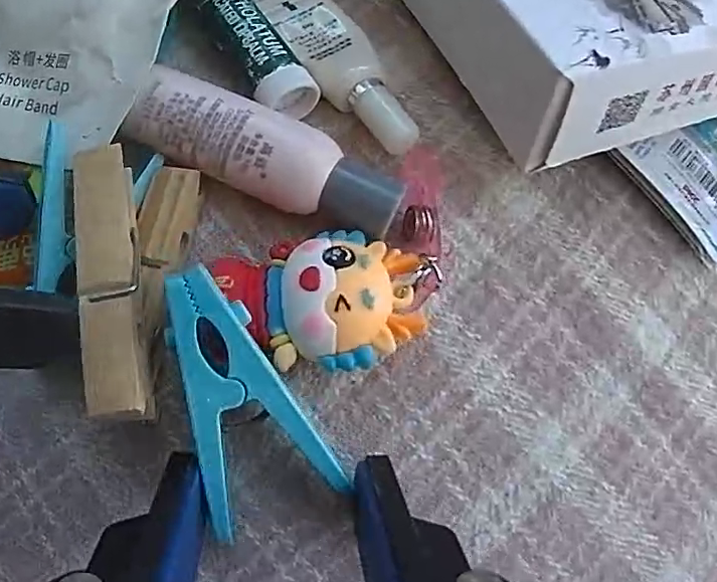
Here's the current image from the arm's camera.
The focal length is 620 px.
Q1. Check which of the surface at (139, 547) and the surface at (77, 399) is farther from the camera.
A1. The surface at (77, 399)

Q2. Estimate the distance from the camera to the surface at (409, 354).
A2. Approx. 13.8cm

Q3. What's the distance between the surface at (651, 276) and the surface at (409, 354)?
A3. Approx. 6.7cm

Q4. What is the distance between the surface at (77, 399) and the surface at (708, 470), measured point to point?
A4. Approx. 15.4cm

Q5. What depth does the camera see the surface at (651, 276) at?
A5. Approx. 14.7cm

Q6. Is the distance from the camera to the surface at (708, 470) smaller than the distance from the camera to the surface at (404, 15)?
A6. Yes

